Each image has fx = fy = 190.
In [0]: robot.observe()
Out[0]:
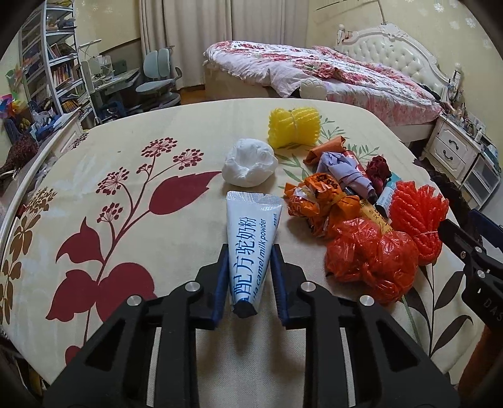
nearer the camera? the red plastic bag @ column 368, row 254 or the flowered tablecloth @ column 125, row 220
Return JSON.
{"result": "red plastic bag"}

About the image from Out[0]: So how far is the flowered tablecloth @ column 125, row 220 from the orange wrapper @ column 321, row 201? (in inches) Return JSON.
{"result_in": 7.2}

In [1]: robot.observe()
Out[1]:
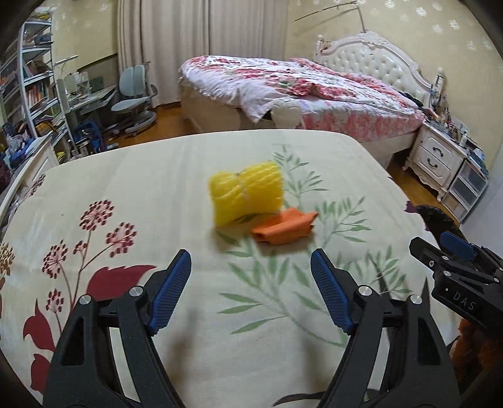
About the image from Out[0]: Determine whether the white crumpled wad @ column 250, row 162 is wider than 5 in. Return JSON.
{"result": false}

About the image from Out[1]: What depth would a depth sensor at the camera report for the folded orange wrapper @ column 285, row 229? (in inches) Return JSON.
{"result_in": 6.1}

